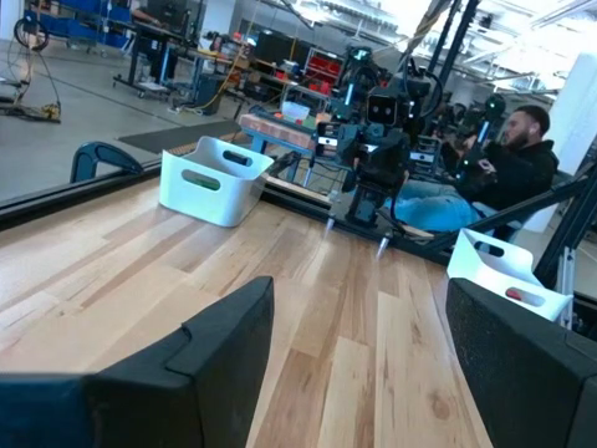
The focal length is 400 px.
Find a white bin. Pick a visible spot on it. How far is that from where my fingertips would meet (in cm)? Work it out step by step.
Where the fingertips would meet: pixel (368, 298), depth ≈ 11.0 cm
White bin: pixel (473, 261), depth ≈ 61.4 cm
Forward = object depth - fingertip depth = 61.4 - 11.0 = 50.4 cm
Right of the fingertips ≈ 20.7 cm
Down from the fingertips ≈ 3.3 cm
Distance = √(forward² + right² + down²) = √(50.4² + 20.7² + 3.3²) = 54.6 cm
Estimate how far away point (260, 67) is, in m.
4.513
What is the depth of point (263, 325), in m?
0.094
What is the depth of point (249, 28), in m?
4.308
